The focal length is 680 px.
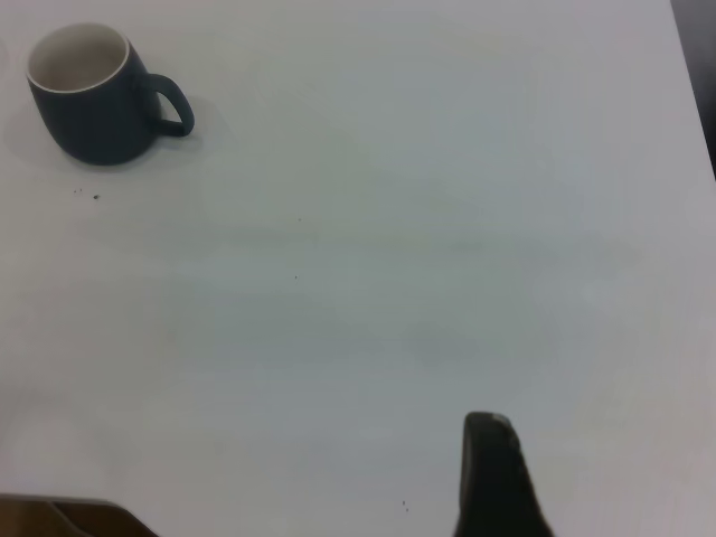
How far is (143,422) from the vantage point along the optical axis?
478mm

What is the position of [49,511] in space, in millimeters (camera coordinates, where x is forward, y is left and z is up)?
(451, 198, -156)

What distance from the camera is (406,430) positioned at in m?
0.47

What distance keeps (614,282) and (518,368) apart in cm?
10.7

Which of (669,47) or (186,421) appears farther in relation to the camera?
(669,47)

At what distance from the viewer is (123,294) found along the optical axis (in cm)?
52.9

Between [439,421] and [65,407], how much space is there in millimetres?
263

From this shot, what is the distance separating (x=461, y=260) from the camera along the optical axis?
1.759 feet

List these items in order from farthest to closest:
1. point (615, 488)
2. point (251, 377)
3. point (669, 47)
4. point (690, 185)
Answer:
point (669, 47)
point (690, 185)
point (251, 377)
point (615, 488)

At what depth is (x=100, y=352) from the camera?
1.657 ft

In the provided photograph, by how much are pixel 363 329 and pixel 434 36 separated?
31.8cm

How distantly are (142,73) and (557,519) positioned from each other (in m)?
0.45

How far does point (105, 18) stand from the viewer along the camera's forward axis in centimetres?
68.2

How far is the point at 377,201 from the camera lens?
0.57 meters

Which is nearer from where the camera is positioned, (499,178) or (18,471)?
(18,471)

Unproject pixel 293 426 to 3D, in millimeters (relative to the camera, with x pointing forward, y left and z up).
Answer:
(474, 40, -106)

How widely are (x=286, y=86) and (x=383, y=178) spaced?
0.14 m

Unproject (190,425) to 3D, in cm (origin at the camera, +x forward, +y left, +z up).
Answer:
(47.6, 11.2, -10.6)

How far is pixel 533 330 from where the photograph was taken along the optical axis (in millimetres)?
505

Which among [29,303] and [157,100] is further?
[157,100]

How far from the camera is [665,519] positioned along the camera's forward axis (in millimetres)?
438

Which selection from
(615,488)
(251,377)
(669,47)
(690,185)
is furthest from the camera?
(669,47)

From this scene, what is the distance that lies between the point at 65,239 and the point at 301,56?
0.27 meters
